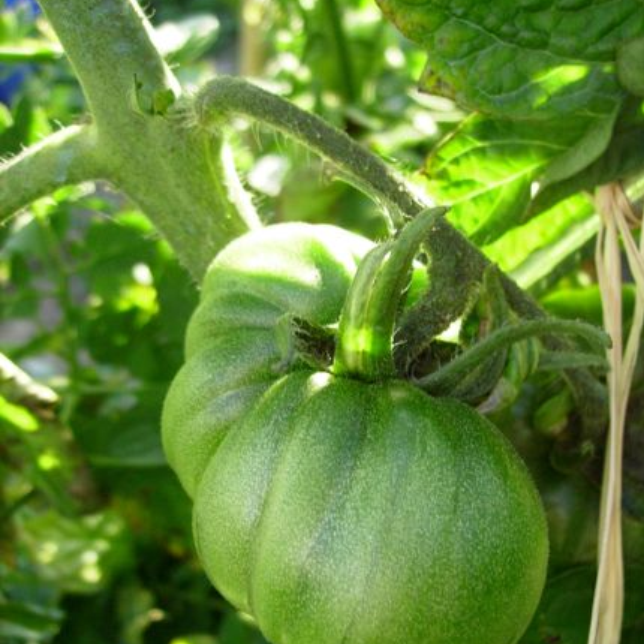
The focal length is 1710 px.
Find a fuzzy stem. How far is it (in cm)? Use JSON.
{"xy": [399, 208], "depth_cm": 28.3}
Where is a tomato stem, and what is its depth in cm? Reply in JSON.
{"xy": [503, 340], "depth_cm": 26.8}
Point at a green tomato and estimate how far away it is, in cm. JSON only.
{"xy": [348, 490], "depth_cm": 26.0}
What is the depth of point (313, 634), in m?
0.260
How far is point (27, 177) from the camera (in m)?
0.307
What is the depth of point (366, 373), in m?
0.272
